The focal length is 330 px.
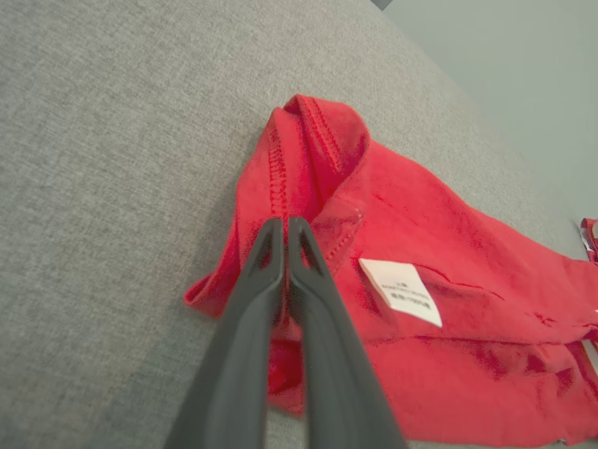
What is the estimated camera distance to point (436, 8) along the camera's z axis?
64.2 centimetres

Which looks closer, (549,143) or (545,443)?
(545,443)

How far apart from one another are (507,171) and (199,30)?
320 mm

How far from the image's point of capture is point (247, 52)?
0.538ft

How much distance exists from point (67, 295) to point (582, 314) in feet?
1.054

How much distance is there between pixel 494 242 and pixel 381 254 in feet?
0.322

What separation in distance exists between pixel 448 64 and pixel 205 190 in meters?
0.784

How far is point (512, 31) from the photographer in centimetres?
65.1

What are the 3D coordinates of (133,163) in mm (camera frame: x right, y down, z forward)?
(-58, -21, 111)

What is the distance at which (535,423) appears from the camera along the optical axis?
21.2 centimetres

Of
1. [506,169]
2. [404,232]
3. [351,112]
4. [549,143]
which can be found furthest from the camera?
[549,143]

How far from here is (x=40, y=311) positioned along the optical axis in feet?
0.283

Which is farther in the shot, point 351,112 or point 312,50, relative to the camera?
point 312,50

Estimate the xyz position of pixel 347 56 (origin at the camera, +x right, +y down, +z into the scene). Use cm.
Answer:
(3.4, -11.5, 22.6)

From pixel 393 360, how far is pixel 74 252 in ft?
0.464

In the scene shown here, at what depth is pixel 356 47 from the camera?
9.55 inches

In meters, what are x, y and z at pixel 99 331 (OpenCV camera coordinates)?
(-0.058, 0.032, 0.094)

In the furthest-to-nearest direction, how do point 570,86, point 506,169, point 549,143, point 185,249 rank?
point 549,143 → point 570,86 → point 506,169 → point 185,249

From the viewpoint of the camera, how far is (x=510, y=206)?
30.2cm

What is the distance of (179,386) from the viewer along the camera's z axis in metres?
0.102

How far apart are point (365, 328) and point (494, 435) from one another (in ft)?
0.383

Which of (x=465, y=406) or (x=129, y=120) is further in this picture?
(x=465, y=406)

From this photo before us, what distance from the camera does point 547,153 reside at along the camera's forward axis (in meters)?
0.880
